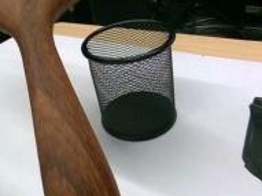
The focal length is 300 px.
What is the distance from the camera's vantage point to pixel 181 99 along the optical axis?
365 millimetres

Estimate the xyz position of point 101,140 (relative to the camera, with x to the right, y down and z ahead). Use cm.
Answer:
(-3.3, 4.6, 32.3)

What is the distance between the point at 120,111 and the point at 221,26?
174.5 cm

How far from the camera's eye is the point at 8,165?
0.997 ft

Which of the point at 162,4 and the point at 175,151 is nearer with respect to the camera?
the point at 175,151

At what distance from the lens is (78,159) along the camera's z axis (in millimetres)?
118

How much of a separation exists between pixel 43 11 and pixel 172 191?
188 mm

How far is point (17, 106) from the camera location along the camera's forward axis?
39.3 centimetres

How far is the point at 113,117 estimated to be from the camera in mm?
306

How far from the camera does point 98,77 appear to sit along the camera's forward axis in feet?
0.94

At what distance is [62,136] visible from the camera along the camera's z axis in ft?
0.40

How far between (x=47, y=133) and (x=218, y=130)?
0.23 meters

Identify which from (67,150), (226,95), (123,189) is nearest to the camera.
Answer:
(67,150)

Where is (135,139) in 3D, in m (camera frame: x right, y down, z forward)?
(0.003, 0.042, 0.313)

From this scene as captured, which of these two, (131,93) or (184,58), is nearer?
(131,93)

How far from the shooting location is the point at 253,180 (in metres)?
0.27

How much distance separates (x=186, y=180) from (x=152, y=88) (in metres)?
0.08
